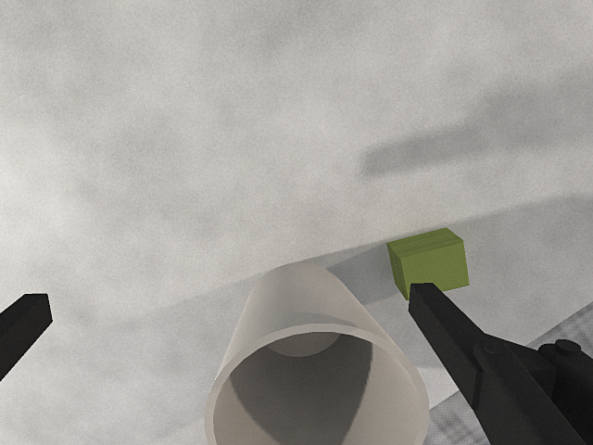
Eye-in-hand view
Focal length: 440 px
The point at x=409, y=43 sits 19.0cm from the camera.
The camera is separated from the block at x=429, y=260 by 19.9cm.
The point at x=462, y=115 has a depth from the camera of 20.1cm.
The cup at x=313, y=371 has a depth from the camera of 21.7cm.
